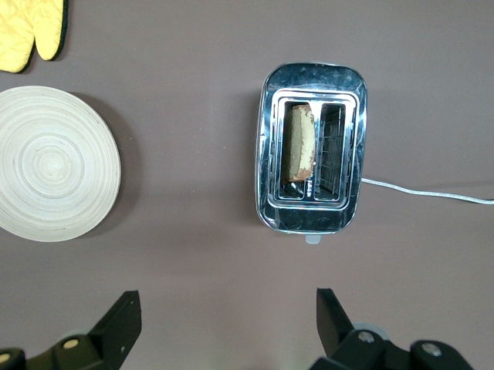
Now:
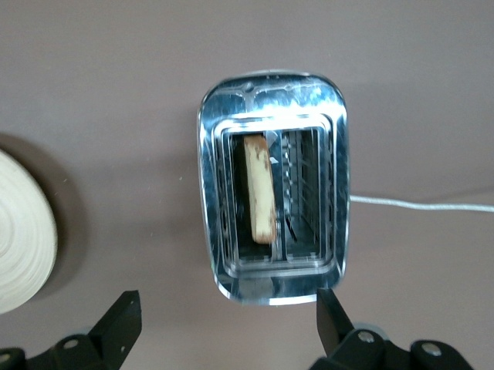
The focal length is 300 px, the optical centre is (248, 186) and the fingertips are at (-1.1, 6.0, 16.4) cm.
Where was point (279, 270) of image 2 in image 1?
[308, 206]
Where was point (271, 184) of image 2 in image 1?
[314, 134]
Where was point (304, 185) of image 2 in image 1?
[325, 155]
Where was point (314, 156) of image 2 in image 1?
[340, 126]
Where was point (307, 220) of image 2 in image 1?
[325, 184]
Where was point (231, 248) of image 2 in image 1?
[275, 186]
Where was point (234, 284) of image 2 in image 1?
[272, 213]
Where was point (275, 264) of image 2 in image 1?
[305, 200]
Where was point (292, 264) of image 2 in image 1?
[317, 202]
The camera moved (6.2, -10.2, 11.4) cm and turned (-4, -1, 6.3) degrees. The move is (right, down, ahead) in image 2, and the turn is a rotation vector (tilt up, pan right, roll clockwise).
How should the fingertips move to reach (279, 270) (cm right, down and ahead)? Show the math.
In image 1: (308, 206)
Lens distortion: small
Corrected for the turn = (308, 206) rotated by (4, 1, -6.3) degrees = (314, 178)
Parallax in y = 178 − 270 = -92 px
Pixels from centre = 178 − 186 = -8 px
Depth = (focal length × move down − pixels from centre × move ahead) / parallax = (300 × (-10.2) − (-8) × 11.4) / (-92) = (-3060 − (-91.2)) / (-92) = -2968.8 / (-92) = 32.3 cm
Right of the camera ≈ 3.4 cm
Down from the camera ≈ 9.2 cm
Offset = (right, down, depth) − fingertips = (3.4, 9.2, 32.3) − (-1.1, 6.0, 16.4) = (4.5, 3.2, 15.9) cm
Would the fingertips close on that exact spot? no
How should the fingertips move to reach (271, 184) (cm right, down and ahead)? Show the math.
In image 1: (314, 134)
Lens distortion: small
Corrected for the turn = (314, 134) rotated by (4, 1, -6.3) degrees = (313, 105)
Parallax in y = 105 − 184 = -79 px
Pixels from centre = 105 − 186 = -81 px
Depth = (focal length × move down − pixels from centre × move ahead) / parallax = (300 × (-10.2) − (-81) × 11.4) / (-79) = (-3060 − (-923.4)) / (-79) = -2136.6 / (-79) = 27.0 cm
Right of the camera = (x − centre x) × depth / focal length = (271 − 248) × 27.0 / 300 = 2.1 cm
Down from the camera = (y − centre y) × depth / focal length = (184 − 186) × 27.0 / 300 = -0.2 cm
Offset = (right, down, depth) − fingertips = (2.1, -0.2, 27.0) − (-1.1, 6.0, 16.4) = (3.2, -6.2, 10.6) cm
Would the fingertips close on that exact spot? no
